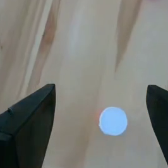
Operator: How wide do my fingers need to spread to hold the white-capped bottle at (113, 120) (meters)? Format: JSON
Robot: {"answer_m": 0.027}
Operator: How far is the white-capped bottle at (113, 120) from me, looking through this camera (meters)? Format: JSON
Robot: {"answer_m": 0.190}
